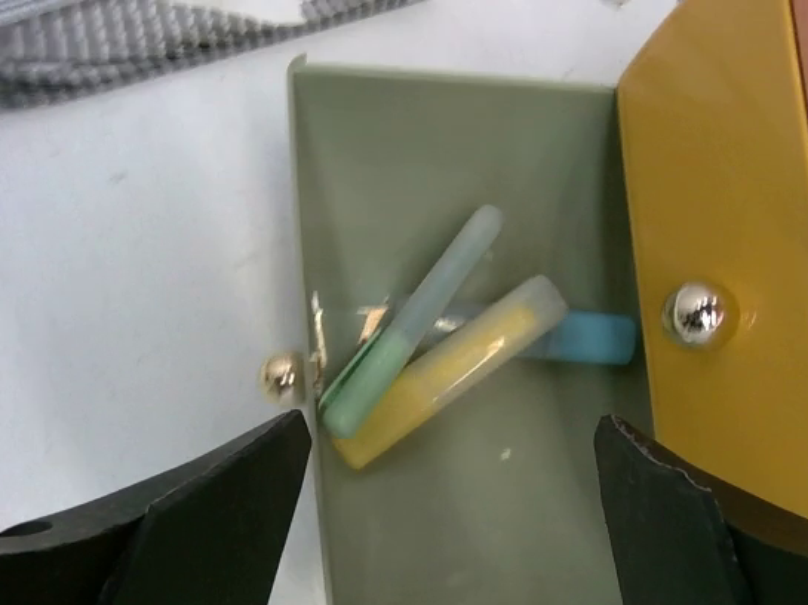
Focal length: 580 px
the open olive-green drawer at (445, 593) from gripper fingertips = 4in
